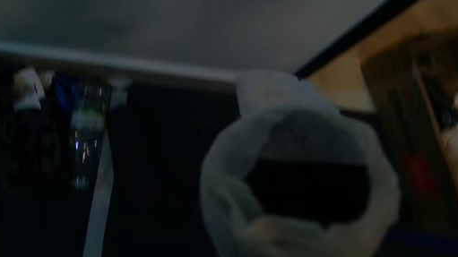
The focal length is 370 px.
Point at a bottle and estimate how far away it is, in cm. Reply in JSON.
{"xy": [89, 114], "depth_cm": 57.3}
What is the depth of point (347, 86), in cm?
78.2
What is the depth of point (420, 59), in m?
0.83
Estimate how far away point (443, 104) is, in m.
0.77
